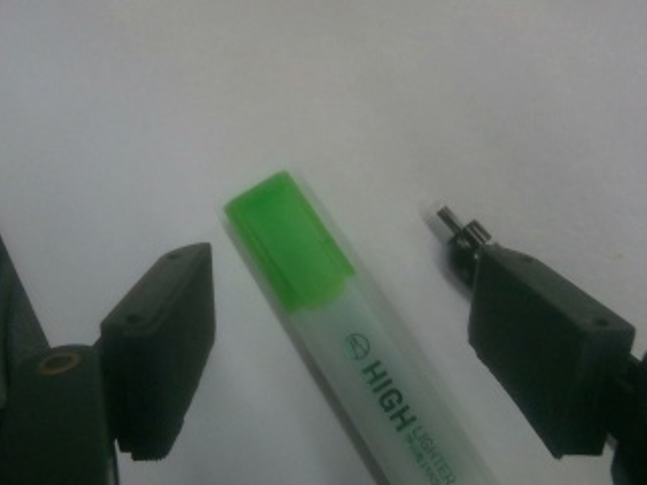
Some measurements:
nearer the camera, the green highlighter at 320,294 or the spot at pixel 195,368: spot at pixel 195,368
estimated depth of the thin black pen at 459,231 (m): 0.140
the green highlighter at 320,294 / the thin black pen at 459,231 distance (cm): 4.9
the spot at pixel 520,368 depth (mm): 84
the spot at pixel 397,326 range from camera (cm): 13.9
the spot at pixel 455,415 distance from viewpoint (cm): 13.4
